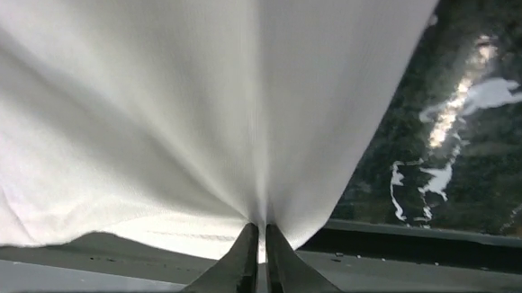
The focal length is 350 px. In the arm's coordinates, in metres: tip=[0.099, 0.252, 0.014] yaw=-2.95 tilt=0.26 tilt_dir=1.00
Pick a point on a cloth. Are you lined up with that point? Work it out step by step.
Cloth: pixel (163, 107)
Where the gripper would land: (263, 219)
Offset right in the image ≈ -0.026 m
Offset up in the image ≈ 0.068 m
Image right, in the arm's axes = (cos(yaw), sin(yaw)) = (cos(-2.95), sin(-2.95)) = (-0.982, -0.190)
Image up, in the arm's axes = (-sin(yaw), cos(yaw)) = (0.190, -0.982)
Move = offset right × image right + offset up × image up = -0.026 × (-0.982, -0.190) + 0.068 × (0.190, -0.982) = (0.038, -0.062) m
New position = tip + move = (0.099, 0.252) + (0.038, -0.062) = (0.137, 0.190) m
Distance to move = √(0.038² + (-0.062)²) = 0.073 m
Lined up (within 0.02 m)? 0.073 ≥ 0.02, so no
